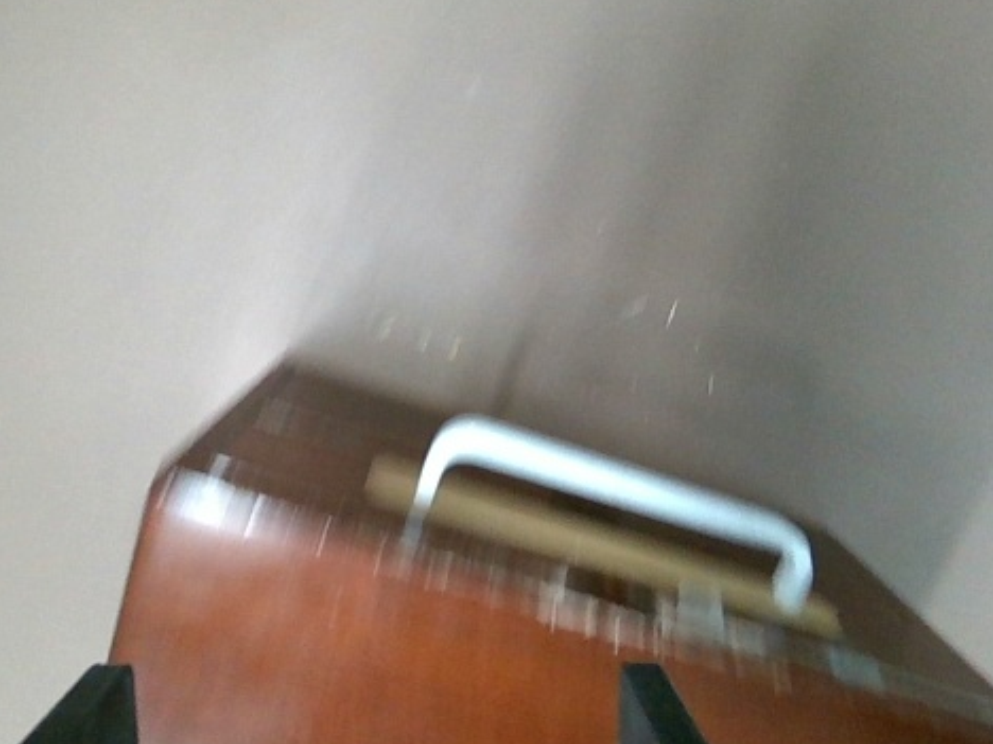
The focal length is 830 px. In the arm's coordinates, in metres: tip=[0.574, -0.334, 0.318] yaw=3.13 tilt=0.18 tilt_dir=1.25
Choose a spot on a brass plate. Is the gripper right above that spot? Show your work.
Brass plate: at (593, 541)
Spot straight below the gripper: (440, 352)
Offset right in the image ≈ 0.068 m
Offset up in the image ≈ -0.044 m
Image right, in the arm's axes = (cos(yaw), sin(yaw)) = (cos(3.13), sin(3.13)) = (-1.000, 0.012)
Image up, in the arm's axes = (-sin(yaw), cos(yaw)) = (-0.012, -1.000)
Move = offset right · image right + offset up · image up = 0.068 · (-1.000, 0.012) + (-0.044) · (-0.012, -1.000) = (-0.067, 0.045) m
New position = tip + move = (0.574, -0.334) + (-0.067, 0.045) = (0.507, -0.289) m
Distance to move = √((-0.067)² + 0.045²) = 0.081 m
Lined up (within 0.02 m)? 0.081 ≥ 0.02, so no
